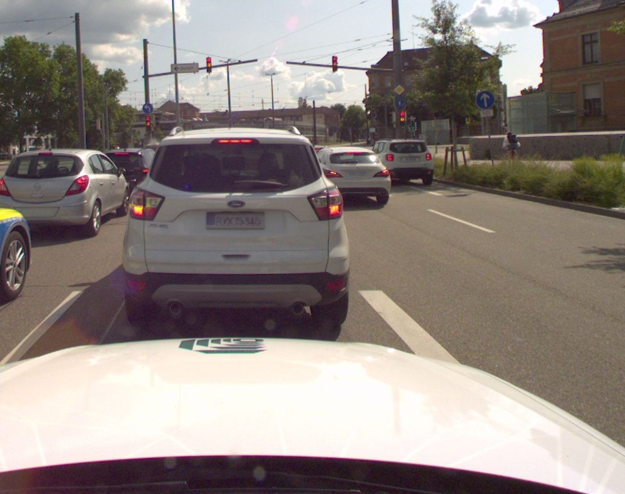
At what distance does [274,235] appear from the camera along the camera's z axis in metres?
3.77

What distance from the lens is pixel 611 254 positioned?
797 centimetres

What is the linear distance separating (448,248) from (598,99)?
4471 cm

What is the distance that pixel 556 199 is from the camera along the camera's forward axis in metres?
13.3

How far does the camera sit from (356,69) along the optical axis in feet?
92.0

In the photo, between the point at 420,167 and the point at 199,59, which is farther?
the point at 199,59

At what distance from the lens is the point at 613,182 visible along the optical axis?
12.1 metres

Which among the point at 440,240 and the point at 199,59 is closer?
the point at 440,240

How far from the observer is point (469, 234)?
921cm

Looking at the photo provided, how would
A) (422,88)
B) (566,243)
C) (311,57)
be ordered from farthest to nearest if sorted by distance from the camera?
1. (311,57)
2. (422,88)
3. (566,243)

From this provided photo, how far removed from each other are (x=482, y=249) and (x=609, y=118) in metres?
43.6

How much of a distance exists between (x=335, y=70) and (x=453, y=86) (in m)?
8.75

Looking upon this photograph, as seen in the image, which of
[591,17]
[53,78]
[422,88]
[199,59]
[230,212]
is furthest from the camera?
[53,78]

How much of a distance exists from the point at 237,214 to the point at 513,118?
41.8 metres

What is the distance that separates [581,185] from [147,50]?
21.1 meters

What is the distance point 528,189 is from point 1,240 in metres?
13.6

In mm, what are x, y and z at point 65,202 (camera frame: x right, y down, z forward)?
(-3970, -639, 7709)

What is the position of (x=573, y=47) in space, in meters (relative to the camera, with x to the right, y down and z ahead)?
(21.39, -16.74, 45.87)

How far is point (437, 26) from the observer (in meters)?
20.1

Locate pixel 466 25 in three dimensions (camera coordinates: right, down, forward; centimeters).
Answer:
(551, -804, 1912)

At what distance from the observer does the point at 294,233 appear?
379cm

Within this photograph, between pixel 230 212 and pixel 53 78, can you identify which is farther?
pixel 53 78

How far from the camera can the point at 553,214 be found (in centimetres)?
1161
